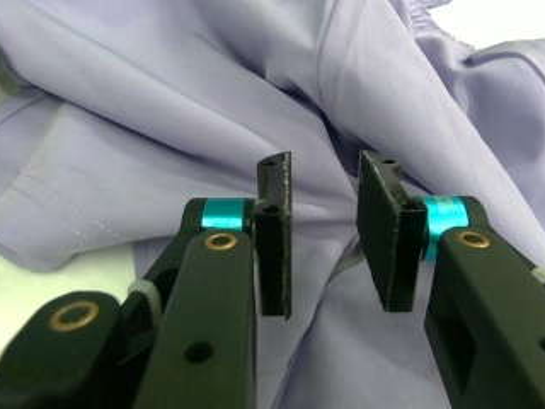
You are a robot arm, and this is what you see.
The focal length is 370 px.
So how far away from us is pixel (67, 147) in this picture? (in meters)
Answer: 0.145m or so.
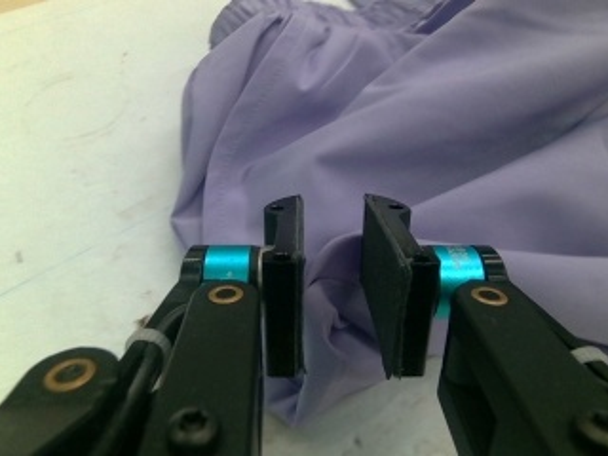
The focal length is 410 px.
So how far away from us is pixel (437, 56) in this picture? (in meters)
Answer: 0.171m or so.
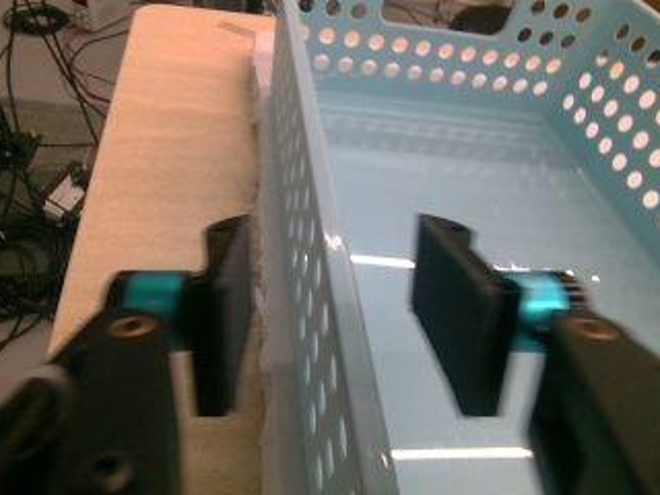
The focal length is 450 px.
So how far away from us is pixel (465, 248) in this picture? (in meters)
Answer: 0.095m or so.
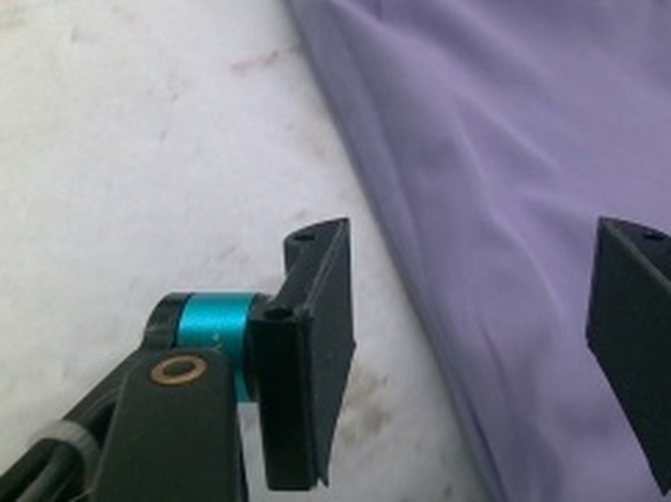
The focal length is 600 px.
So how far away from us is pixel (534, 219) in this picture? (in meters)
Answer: 0.145m or so.
